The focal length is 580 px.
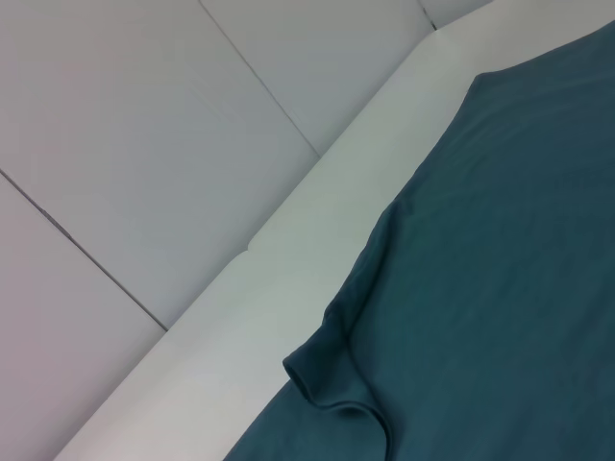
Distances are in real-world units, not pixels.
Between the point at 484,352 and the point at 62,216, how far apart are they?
23.26 inches

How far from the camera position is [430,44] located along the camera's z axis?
1.076 meters

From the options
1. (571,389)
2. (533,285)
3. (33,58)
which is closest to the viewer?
(571,389)

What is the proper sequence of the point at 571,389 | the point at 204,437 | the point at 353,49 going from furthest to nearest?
1. the point at 353,49
2. the point at 204,437
3. the point at 571,389

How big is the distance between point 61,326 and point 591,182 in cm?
63.9

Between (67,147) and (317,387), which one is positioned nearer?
(317,387)

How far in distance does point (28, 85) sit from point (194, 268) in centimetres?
32.3

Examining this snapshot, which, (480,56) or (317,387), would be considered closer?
(317,387)

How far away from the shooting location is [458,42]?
96.2 cm

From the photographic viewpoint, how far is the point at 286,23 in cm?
96.4

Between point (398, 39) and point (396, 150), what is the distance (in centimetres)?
43.0

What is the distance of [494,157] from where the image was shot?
569 millimetres

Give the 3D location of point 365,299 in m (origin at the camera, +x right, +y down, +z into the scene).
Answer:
(0.046, 0.059, 0.512)

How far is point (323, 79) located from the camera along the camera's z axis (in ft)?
3.293

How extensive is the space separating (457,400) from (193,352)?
1.333 feet

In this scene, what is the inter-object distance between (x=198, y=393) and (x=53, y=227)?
12.53 inches

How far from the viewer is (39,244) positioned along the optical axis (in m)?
0.745

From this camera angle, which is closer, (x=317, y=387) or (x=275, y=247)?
(x=317, y=387)

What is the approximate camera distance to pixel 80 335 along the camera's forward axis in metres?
0.770

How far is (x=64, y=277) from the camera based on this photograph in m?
0.761

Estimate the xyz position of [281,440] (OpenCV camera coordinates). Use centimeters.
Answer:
(-2.3, 15.1, 42.5)

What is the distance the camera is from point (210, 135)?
0.879 m

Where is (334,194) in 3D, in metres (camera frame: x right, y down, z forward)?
(0.030, -0.052, 0.793)
